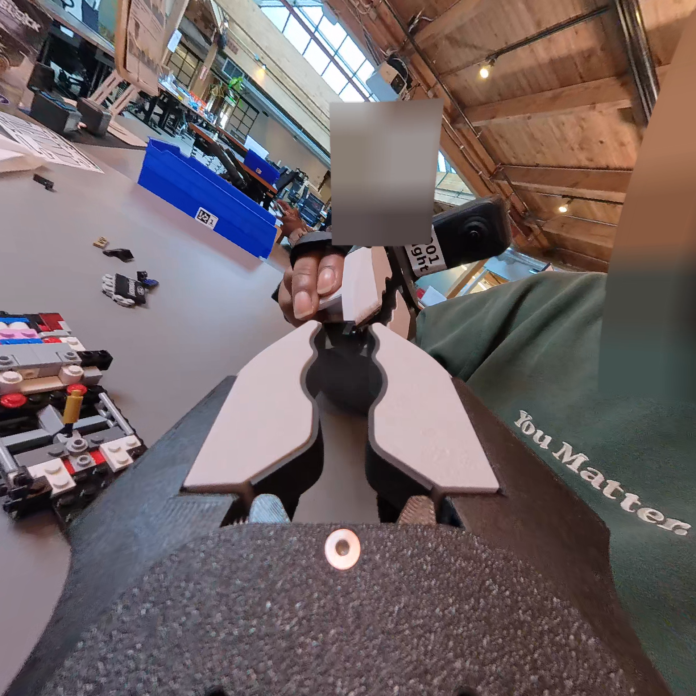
Is the point at (242, 255) or the point at (539, 141) the nearer one?
the point at (242, 255)
Is the point at (0, 349) or the point at (116, 253) the nearer one?
the point at (0, 349)
Is the point at (505, 494) or the point at (301, 361) the nearer one?
the point at (505, 494)
Find the distance between the point at (332, 595) and the camera. [meters]
approximately 0.044 m
what's the real distance the point at (332, 595) to the point at (505, 494)
[meters]
approximately 0.040 m
In three-dimensional space, how far apart are the point at (301, 361) and the point at (242, 255)? [meters]
approximately 0.572 m
How far is it from the point at (116, 253) over to the point at (0, 349)? [meters]
approximately 0.206 m
